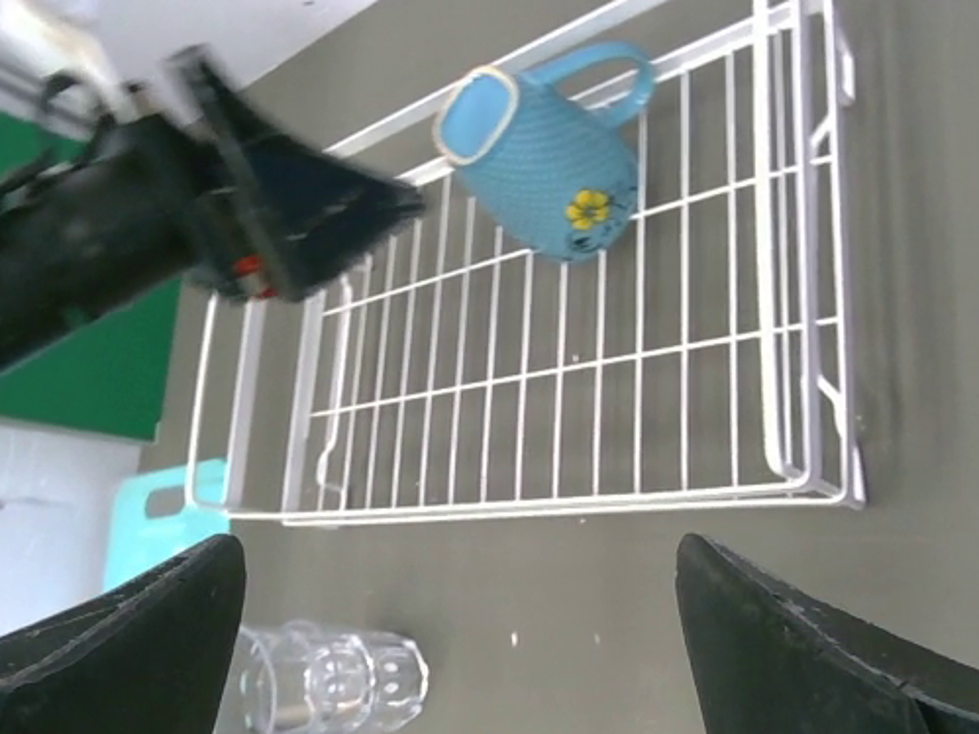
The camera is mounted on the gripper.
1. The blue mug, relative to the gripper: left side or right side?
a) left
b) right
b) right
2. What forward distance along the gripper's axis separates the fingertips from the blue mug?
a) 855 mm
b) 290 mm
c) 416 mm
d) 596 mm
b) 290 mm
